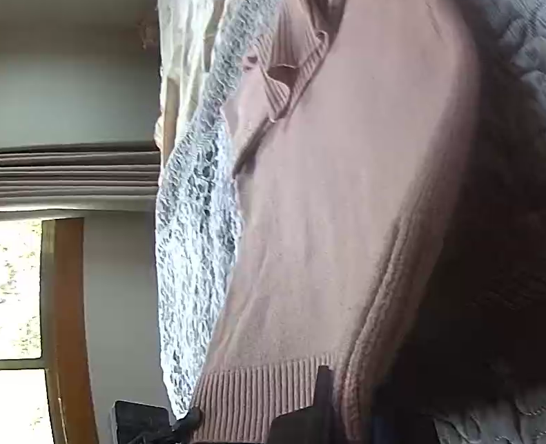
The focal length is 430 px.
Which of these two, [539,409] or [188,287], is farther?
[188,287]

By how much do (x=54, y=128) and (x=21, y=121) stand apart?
0.616 ft

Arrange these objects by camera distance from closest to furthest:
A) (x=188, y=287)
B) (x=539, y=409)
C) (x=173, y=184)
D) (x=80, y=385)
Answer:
(x=539, y=409)
(x=188, y=287)
(x=173, y=184)
(x=80, y=385)

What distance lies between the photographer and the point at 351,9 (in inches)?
12.89

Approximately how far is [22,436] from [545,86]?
2015 mm

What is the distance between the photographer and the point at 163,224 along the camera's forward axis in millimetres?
1139

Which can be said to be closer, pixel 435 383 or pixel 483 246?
pixel 483 246

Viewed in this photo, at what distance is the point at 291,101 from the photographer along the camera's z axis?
451 millimetres

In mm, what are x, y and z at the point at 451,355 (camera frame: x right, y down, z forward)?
(95, 72, 205)

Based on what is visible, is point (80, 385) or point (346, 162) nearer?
point (346, 162)

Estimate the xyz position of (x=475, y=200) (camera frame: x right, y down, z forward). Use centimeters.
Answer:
(9.8, -1.2, 19.0)

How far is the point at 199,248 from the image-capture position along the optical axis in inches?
32.79

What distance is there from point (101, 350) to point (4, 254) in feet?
2.172

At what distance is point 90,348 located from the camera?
1564 mm

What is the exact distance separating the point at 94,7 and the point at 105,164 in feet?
3.481

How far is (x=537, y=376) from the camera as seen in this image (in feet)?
0.501

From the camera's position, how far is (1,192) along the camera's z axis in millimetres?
1521

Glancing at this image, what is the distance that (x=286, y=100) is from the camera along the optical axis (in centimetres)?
46.1

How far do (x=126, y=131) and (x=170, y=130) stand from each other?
0.900 m

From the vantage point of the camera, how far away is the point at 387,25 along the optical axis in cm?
26.5

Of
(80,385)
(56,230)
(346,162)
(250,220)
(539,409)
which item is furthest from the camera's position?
(56,230)

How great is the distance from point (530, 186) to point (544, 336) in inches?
2.67

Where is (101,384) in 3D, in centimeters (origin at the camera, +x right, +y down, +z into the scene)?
(-71.4, 62.3, 151.9)
